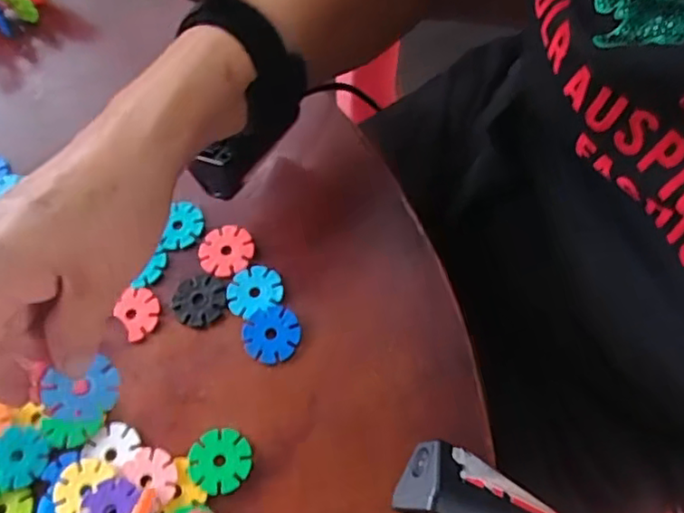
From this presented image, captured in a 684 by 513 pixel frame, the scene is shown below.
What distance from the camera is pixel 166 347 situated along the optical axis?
13.93 inches

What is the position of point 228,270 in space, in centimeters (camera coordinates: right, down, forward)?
(-6.6, 0.9, 36.6)

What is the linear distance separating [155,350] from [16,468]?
89 mm

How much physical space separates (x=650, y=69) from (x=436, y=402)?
19.3cm

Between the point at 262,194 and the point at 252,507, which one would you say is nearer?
the point at 252,507

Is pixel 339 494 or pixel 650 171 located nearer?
pixel 650 171

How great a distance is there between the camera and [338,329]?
34.4 centimetres

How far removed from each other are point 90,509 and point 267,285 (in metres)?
0.145

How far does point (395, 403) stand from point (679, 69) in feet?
0.674

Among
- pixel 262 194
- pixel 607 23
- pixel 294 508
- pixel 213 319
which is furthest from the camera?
pixel 262 194

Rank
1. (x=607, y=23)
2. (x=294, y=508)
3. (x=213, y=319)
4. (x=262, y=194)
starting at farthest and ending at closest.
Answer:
(x=262, y=194), (x=213, y=319), (x=294, y=508), (x=607, y=23)

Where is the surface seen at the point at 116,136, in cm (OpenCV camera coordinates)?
(-9.0, -4.8, 25.5)

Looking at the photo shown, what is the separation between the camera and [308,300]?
0.356 m

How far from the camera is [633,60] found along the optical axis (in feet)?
0.713

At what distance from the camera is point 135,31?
460mm

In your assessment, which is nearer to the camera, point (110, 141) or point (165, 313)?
point (110, 141)

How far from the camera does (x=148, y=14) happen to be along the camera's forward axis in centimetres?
45.2

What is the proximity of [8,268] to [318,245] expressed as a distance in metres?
0.174

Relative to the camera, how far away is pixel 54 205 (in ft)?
0.793

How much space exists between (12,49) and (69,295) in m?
0.300

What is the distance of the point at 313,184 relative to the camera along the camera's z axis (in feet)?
1.298

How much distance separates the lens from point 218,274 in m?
0.366

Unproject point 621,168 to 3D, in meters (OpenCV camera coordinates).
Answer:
(0.113, -0.035, 0.245)
